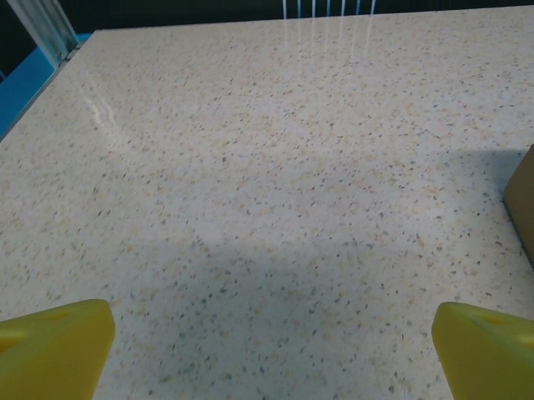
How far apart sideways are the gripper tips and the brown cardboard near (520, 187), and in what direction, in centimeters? 15 cm right.
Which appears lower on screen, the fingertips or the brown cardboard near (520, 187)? The fingertips.
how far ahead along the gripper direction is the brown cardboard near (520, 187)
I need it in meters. 0.11 m.
